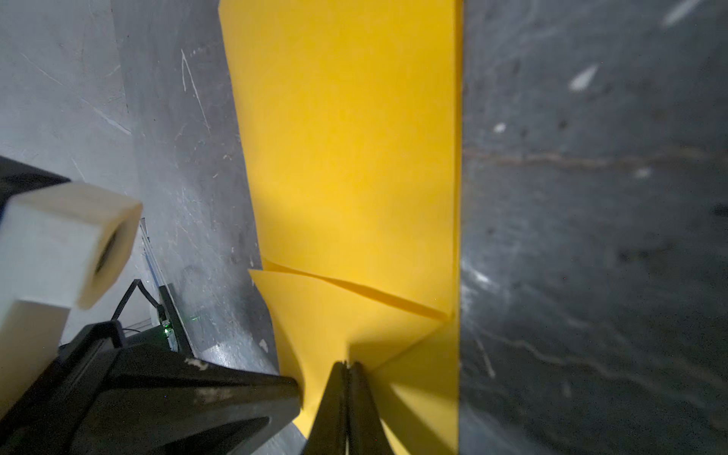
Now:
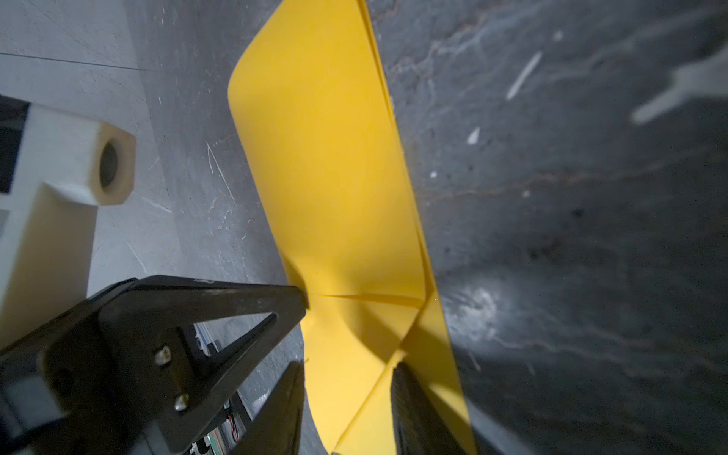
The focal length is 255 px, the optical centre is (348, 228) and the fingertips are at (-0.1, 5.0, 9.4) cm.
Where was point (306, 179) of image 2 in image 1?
[310, 113]
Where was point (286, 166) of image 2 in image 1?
[284, 92]
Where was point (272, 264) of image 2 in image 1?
[247, 211]
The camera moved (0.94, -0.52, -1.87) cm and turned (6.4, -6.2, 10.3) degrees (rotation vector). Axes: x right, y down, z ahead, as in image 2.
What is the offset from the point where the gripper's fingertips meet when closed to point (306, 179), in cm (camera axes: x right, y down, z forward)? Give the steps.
Match in image 1: (310, 113)
Lens distortion: small
With the camera's turn undone = (310, 113) rotated by (-6.4, 6.2, -10.3) degrees = (322, 153)
Disparity in y = 153 - 179 = -26 px
Pixels from centre = 153 - 228 = -75 px
Depth = (focal length * move down - pixels from centre * move ahead) / disparity = (255 * (-0.52) - (-75) * (-1.87)) / (-26) = (-132.6 - 140.25) / (-26) = -272.85 / (-26) = 10.5 cm
Right of the camera = (x - centre x) * depth / focal length = (306 - 348) * 10.5 / 255 = -1.7 cm
Down from the camera = (y - centre y) * depth / focal length = (179 - 228) * 10.5 / 255 = -2.0 cm
Offset = (right, down, depth) - fingertips = (-1.7, -2.0, 10.5) - (-0.1, 5.0, 9.4) = (-1.6, -7.0, 1.1) cm
Between the fingers? no
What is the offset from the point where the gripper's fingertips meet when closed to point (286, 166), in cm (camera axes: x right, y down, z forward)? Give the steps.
Match in image 1: (284, 92)
Lens distortion: small, but non-square pixels can throw off triangulation
Depth by eye ≈ 12.1 cm
Right of the camera ≈ -3.0 cm
Down from the camera ≈ -2.7 cm
Offset = (right, down, depth) - fingertips = (-3.0, -2.7, 12.1) - (-0.1, 5.0, 9.4) = (-2.9, -7.7, 2.7) cm
Between the fingers? no
